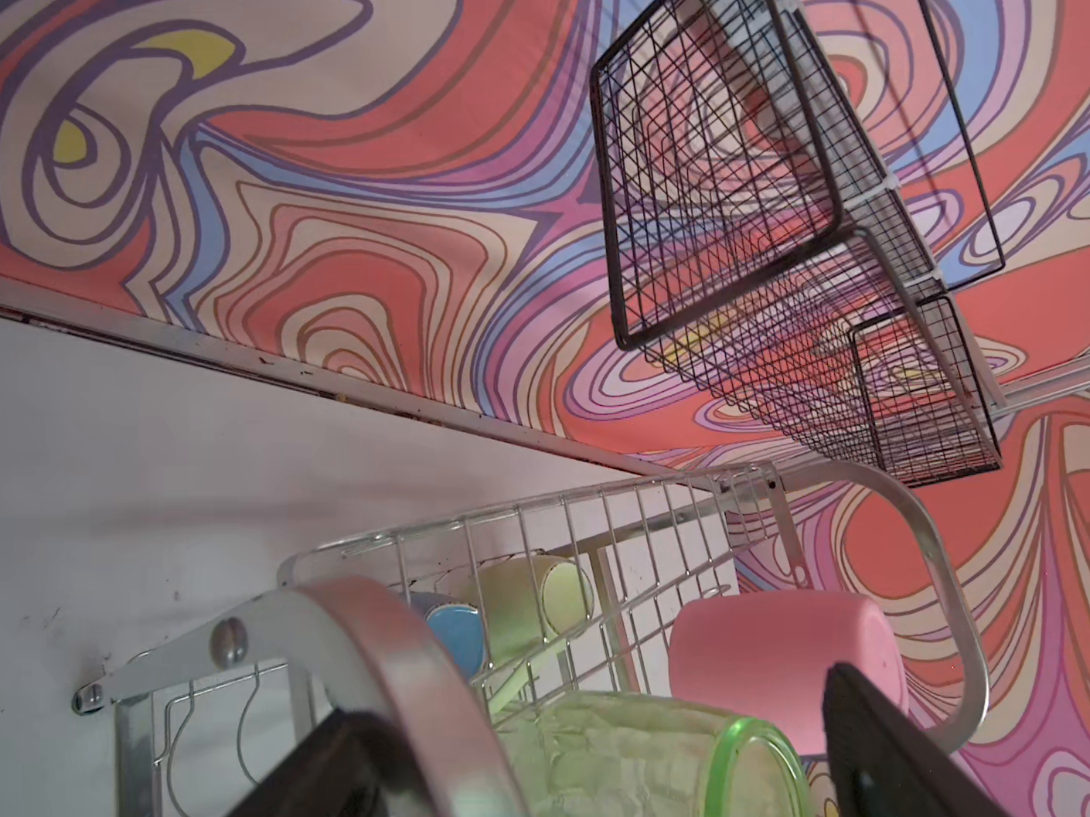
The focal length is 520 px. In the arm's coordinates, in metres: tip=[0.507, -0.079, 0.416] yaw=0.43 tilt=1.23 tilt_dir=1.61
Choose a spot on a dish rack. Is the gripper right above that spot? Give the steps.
Dish rack: pixel (781, 167)
Spot straight below the gripper: (126, 763)
Gap right in the picture: about 0.171 m
Gap up in the picture: about 0.331 m
Picture right, in the arm's axes = (cos(yaw), sin(yaw)) = (cos(0.43), sin(0.43)) = (0.909, 0.417)
Picture up, in the arm's axes = (-sin(yaw), cos(yaw)) = (-0.417, 0.909)
Move = gap right * picture right + gap up * picture up = 0.171 * (0.909, 0.417) + 0.331 * (-0.417, 0.909) = (0.017, 0.372) m
New position = tip + move = (0.507, -0.079) + (0.017, 0.372) = (0.524, 0.293) m
Length of the move = sqrt(0.017^2 + 0.372^2) = 0.372 m
Lined up (within 0.02 m)? 0.372 >= 0.02, so no
